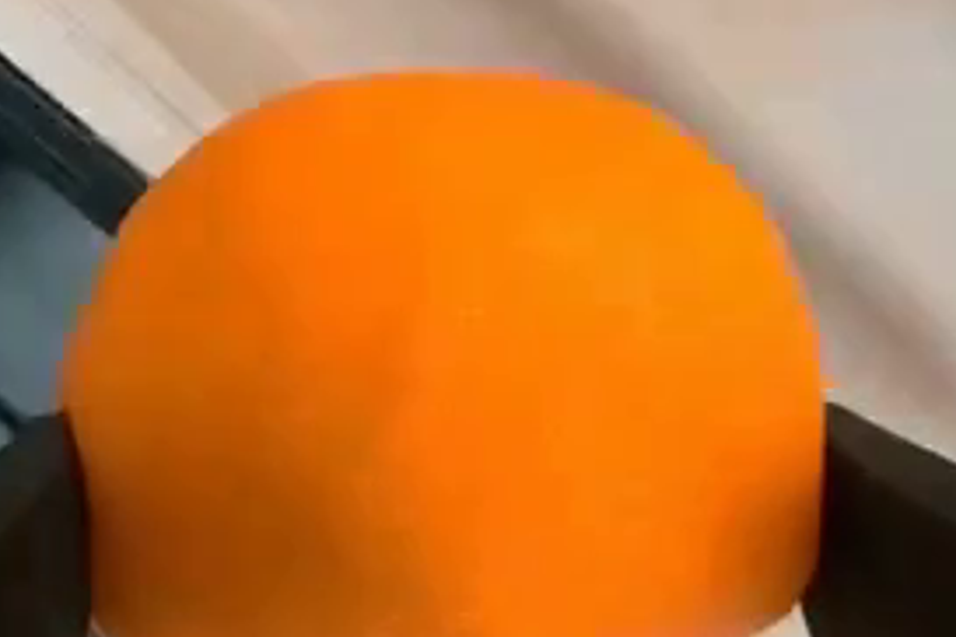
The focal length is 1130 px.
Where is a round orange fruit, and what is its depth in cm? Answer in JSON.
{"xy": [456, 404], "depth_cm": 8.6}
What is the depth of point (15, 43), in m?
0.235
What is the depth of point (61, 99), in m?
0.240
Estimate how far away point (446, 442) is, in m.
0.085
